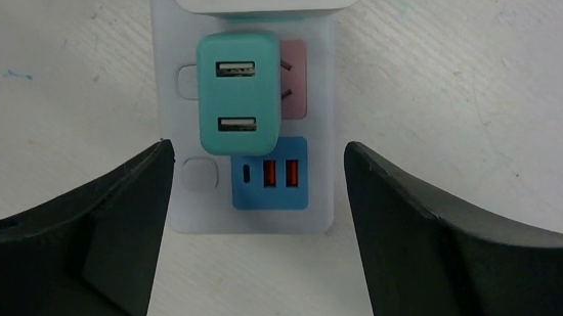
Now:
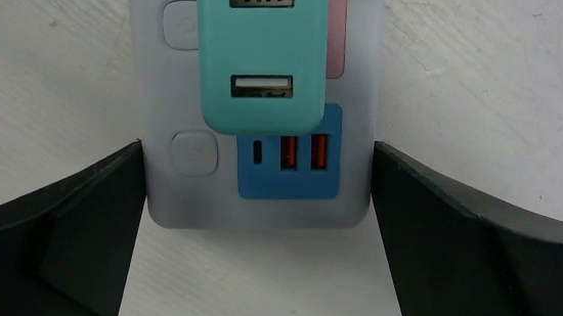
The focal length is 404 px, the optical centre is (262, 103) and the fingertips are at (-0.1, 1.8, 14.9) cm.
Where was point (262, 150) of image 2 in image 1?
[250, 171]
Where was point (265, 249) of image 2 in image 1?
[254, 256]
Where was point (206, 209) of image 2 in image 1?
[209, 217]
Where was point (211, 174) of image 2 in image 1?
[212, 190]
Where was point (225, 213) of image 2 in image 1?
[223, 221]
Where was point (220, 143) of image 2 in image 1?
[219, 167]
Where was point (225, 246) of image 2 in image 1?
[222, 254]
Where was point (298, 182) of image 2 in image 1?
[277, 196]
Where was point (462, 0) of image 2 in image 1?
[398, 62]
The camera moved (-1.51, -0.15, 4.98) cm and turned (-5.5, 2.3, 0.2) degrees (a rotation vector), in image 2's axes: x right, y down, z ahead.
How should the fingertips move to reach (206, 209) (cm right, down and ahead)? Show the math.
Match in image 1: (209, 217)
Lens distortion: small
Corrected for the turn = (209, 217) rotated by (5.5, -2.3, -0.2) degrees = (194, 177)
Parallax in y = 177 - 209 = -32 px
Pixels from centre = 177 - 103 = 74 px
Depth = (focal length × move down - pixels from centre × move ahead) / parallax = (404 × (-0.15) - 74 × 4.98) / (-32) = (-60.6 - 368.52) / (-32) = -429.12 / (-32) = 13.4 cm
Right of the camera = (x - centre x) × depth / focal length = (206 - 262) × 13.4 / 404 = -1.9 cm
Down from the camera = (y - centre y) × depth / focal length = (209 - 103) × 13.4 / 404 = 3.5 cm
From the fingertips = (right, down, depth) - fingertips = (-1.9, 3.5, 13.4) - (-0.1, 1.8, 14.9) = (-1.8, 1.7, -1.5) cm
Between the fingers? yes
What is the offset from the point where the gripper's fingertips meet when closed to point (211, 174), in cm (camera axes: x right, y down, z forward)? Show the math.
Match in image 1: (212, 190)
Lens distortion: small
Corrected for the turn = (212, 190) rotated by (5.5, -2.3, -0.2) degrees = (197, 151)
Parallax in y = 151 - 174 = -23 px
Pixels from centre = 151 - 103 = 48 px
Depth = (focal length × move down - pixels from centre × move ahead) / parallax = (404 × (-0.15) - 48 × 4.98) / (-23) = (-60.6 - 239.04) / (-23) = -299.64 / (-23) = 13.0 cm
Right of the camera = (x - centre x) × depth / focal length = (211 - 262) × 13.0 / 404 = -1.6 cm
Down from the camera = (y - centre y) × depth / focal length = (174 - 103) × 13.0 / 404 = 2.3 cm
From the fingertips = (right, down, depth) - fingertips = (-1.6, 2.3, 13.0) - (-0.1, 1.8, 14.9) = (-1.5, 0.5, -1.9) cm
Between the fingers? maybe
